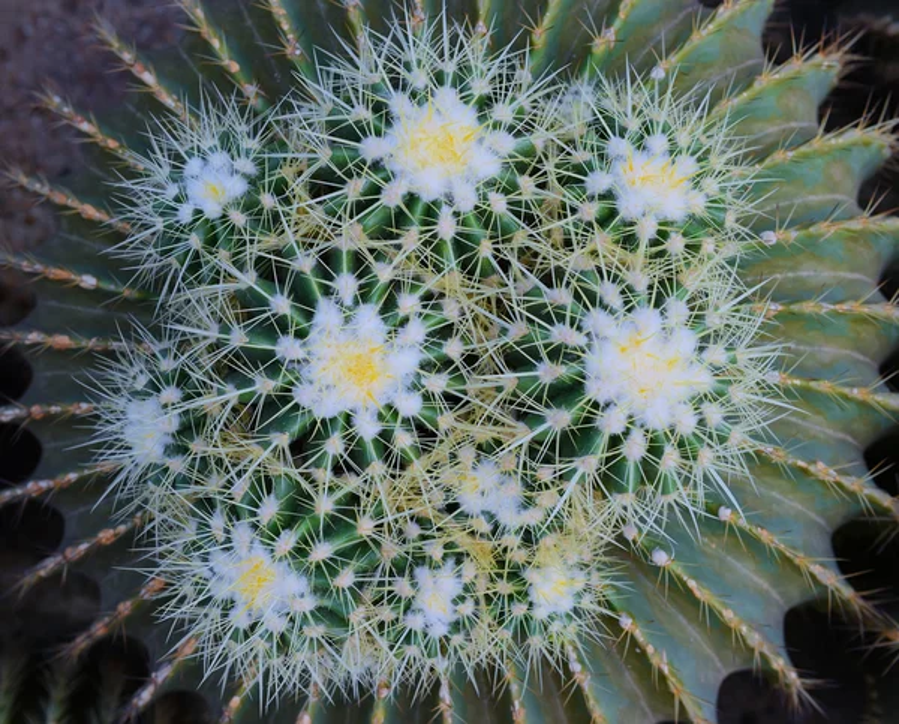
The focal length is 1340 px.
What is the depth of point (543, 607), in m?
0.567
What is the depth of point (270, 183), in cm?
56.6
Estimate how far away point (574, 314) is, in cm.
53.8
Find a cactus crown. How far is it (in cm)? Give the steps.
Location: (433, 359)
Edges: (170, 604), (703, 107)
Span in the image = √((703 − 170)² + (604 − 107)²) = 729 px
Physical span ≈ 30.0 cm
Distance = focal length × physical span ÷ span in the image = 1340 × 30.0 ÷ 729 = 55.1 cm
